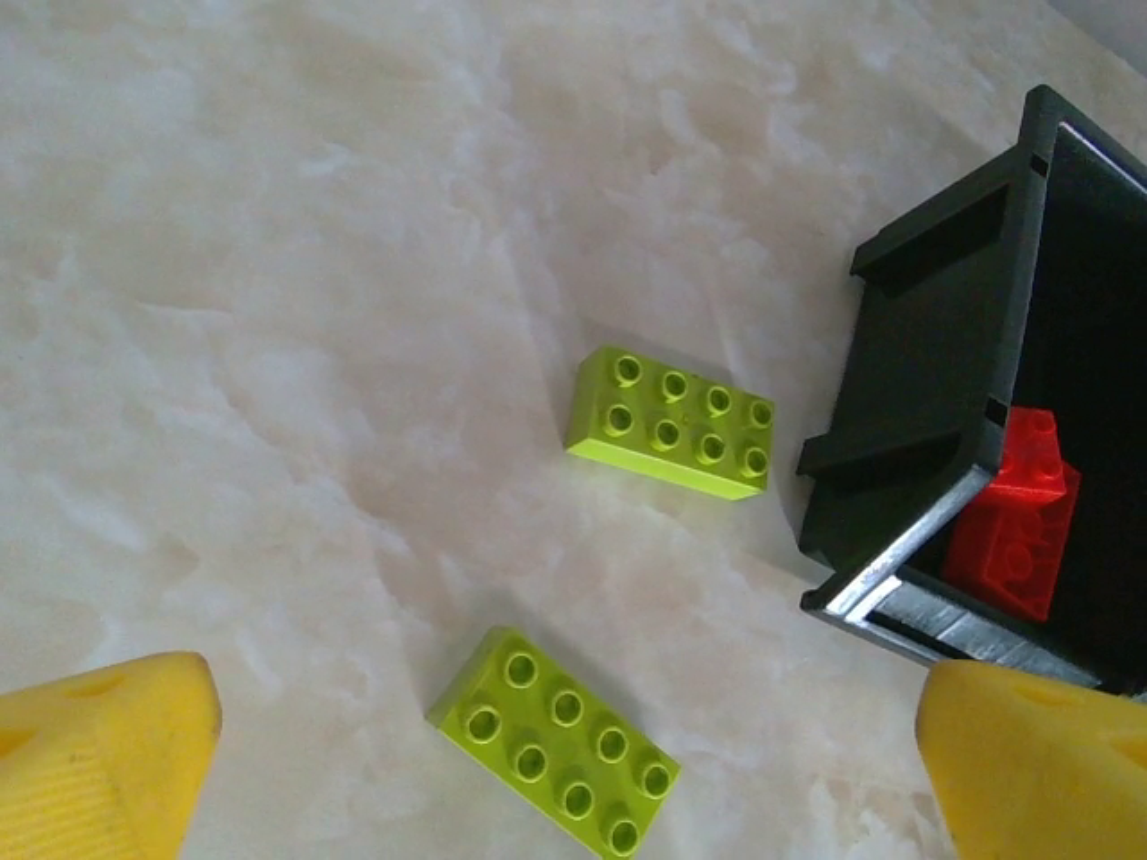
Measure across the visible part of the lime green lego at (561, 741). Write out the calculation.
Real size ≈ 3.0 cm
Opposite edges: (519, 795), (596, 699)
Apparent size = sqrt((596 - 519)^2 + (795 - 699)^2) = 123 px
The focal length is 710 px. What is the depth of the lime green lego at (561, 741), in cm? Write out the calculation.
Distance = focal length * real size / apparent size = 710 * 3.0 / 123 = 17.3 cm
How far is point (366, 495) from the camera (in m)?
0.200
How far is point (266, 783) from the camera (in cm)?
17.5
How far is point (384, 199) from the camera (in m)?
0.223
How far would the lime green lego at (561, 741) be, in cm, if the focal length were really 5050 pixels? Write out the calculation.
Distance = focal length * real size / apparent size = 5050 * 3.0 / 123 = 123.2 cm
